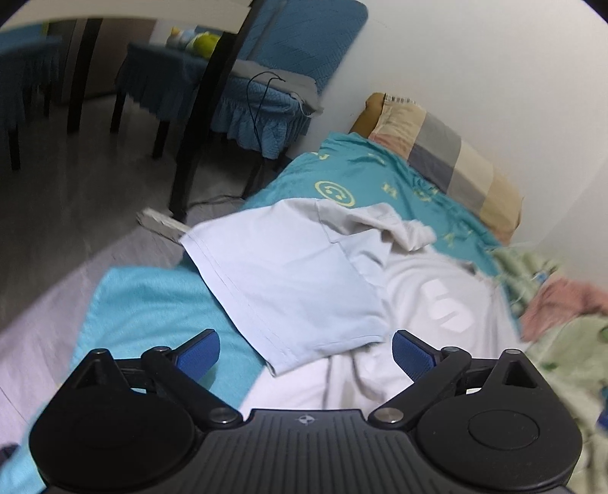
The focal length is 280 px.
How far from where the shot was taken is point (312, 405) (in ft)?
0.592

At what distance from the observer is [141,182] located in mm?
846

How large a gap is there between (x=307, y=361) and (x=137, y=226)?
0.742 metres

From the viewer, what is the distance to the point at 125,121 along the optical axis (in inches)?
40.23

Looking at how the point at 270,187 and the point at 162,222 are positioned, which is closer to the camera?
the point at 270,187

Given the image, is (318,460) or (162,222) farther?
(162,222)

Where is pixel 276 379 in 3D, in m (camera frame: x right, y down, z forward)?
(-0.020, 0.079, 0.185)

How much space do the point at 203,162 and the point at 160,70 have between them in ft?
1.467

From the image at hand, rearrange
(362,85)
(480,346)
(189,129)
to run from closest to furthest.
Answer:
1. (480,346)
2. (189,129)
3. (362,85)

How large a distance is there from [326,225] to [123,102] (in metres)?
1.169

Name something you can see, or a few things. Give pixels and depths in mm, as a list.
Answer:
- bed (152, 300): 211 mm
- white t-shirt (304, 273): 278 mm

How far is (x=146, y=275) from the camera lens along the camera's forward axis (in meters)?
0.218

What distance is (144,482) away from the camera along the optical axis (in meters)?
0.034

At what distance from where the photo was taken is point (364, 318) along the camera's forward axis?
0.876ft

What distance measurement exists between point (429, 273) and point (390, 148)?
623 millimetres

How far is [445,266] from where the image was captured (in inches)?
15.45

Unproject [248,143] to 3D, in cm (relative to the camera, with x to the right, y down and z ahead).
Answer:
(-19.4, -41.2, 89.4)

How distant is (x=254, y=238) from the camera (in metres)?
0.288
